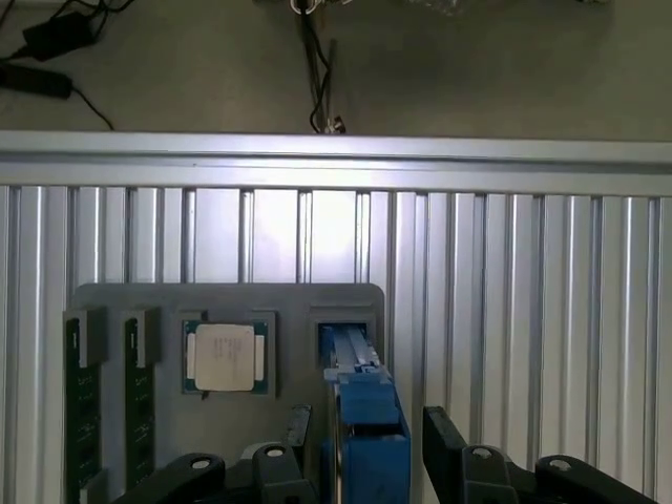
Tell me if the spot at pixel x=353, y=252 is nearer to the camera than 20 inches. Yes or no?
Yes.

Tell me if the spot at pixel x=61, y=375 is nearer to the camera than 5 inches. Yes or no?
No.

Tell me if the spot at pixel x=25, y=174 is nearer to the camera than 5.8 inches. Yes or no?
No.

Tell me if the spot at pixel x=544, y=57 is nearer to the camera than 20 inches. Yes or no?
No.

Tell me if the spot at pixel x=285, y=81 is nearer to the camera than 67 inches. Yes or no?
Yes.

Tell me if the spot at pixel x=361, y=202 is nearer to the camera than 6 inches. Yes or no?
No.

